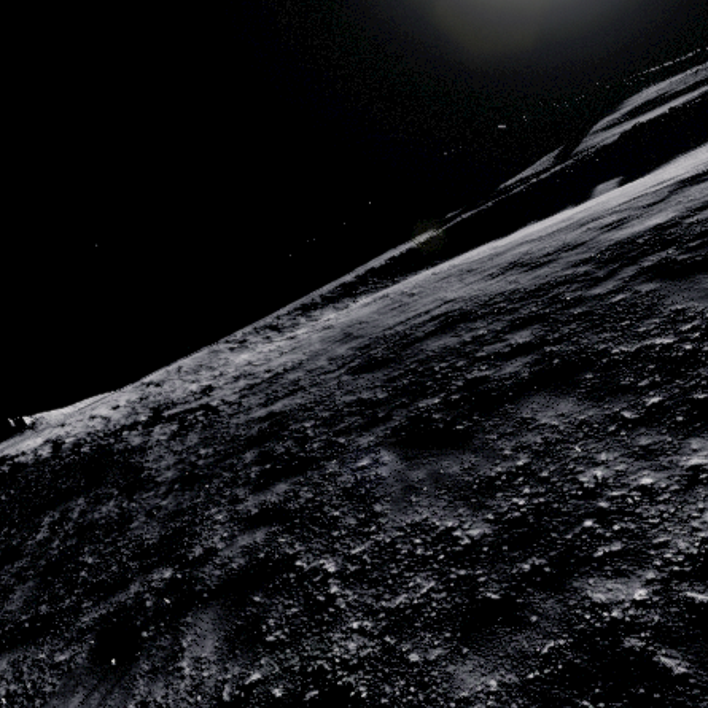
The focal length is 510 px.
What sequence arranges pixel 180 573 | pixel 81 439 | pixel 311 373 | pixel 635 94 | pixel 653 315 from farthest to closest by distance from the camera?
pixel 635 94, pixel 81 439, pixel 311 373, pixel 180 573, pixel 653 315

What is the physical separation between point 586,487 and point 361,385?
5675mm

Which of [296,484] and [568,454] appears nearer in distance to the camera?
[568,454]

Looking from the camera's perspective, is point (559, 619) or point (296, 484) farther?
point (296, 484)

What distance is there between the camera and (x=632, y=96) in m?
68.2

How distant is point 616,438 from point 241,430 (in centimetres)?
825

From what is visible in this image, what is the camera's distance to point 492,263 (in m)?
13.7

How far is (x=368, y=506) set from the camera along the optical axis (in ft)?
18.4

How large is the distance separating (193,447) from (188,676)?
24.3 ft

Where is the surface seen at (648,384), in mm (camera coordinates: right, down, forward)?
(2824, 292, 4643)

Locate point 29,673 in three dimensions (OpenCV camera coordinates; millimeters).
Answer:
(-3815, 3787, 6597)

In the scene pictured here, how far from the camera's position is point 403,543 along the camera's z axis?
185 inches

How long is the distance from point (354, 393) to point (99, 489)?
24.9ft

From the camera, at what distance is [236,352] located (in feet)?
81.5

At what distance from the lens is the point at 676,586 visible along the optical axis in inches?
112

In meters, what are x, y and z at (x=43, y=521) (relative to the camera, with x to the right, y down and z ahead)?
(-7.31, 3.95, 13.05)

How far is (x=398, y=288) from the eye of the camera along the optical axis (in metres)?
19.4

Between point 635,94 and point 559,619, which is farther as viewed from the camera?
point 635,94

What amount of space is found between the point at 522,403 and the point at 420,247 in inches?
950

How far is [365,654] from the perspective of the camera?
383cm

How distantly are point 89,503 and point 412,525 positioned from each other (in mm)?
10013

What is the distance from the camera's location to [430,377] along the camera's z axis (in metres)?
7.85

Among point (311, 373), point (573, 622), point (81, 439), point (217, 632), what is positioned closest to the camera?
point (573, 622)
